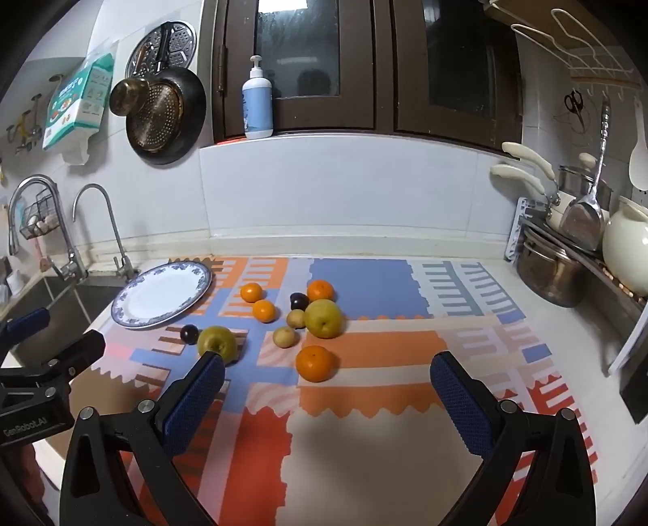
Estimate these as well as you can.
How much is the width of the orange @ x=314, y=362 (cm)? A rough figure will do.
approx. 4 cm
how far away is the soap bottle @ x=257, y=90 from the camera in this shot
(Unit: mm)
approx. 365 mm
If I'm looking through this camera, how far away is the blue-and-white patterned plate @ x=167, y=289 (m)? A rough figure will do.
approx. 0.41 m
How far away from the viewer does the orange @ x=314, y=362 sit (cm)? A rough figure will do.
approx. 25 cm
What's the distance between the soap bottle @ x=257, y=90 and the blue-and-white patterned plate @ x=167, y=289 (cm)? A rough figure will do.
approx. 42 cm
